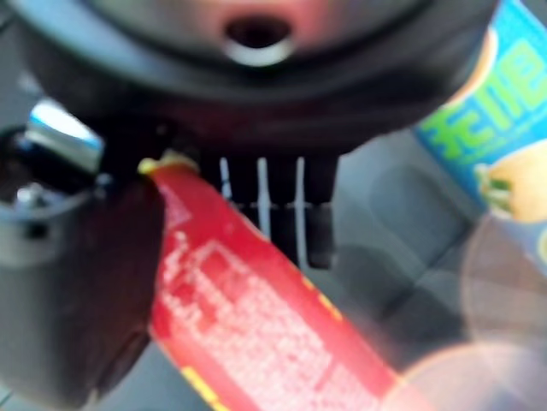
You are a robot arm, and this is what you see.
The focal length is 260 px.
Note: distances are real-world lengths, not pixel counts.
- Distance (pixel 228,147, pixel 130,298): 5.0 centimeters.
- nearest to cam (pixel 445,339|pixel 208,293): Pixel 208,293.
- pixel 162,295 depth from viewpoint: 7.9 centimeters.
